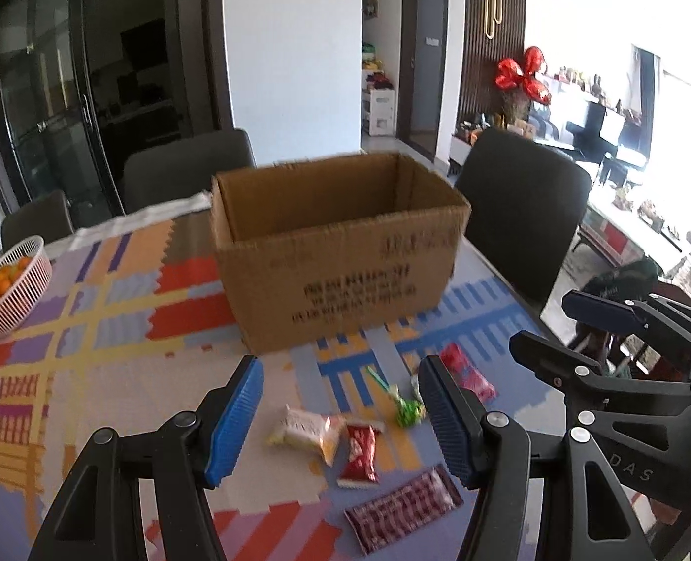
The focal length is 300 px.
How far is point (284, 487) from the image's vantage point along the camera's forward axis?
212mm

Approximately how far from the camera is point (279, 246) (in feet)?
0.731

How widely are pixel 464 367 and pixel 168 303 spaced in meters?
0.383

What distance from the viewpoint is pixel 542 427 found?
24.0 cm

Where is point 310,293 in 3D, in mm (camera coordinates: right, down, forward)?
(-31, 12, 269)

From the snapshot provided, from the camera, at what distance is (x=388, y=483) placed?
216 millimetres

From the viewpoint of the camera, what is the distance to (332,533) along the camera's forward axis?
7.19 inches

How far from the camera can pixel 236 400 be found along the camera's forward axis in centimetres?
8.9

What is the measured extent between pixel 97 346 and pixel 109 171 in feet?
4.603

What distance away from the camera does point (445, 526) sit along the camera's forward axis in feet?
0.595

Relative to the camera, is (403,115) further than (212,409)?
Yes

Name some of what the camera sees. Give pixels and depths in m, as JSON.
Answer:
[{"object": "green candy", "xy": [409, 409], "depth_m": 0.249}, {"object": "table", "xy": [188, 232], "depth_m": 0.503}, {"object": "pale packet", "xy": [303, 428], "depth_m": 0.230}, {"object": "small red packet", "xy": [360, 453], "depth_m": 0.221}, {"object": "checked red bar", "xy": [403, 508], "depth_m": 0.192}, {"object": "open cardboard box", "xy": [339, 254], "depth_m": 0.248}]

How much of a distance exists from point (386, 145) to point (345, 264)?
3.271m

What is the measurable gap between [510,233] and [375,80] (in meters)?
3.263

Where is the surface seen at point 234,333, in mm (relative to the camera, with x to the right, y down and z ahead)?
(-131, 62, 337)

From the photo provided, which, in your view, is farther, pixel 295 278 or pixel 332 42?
pixel 332 42

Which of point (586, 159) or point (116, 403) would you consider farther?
point (586, 159)

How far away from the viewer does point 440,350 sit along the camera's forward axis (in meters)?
0.321
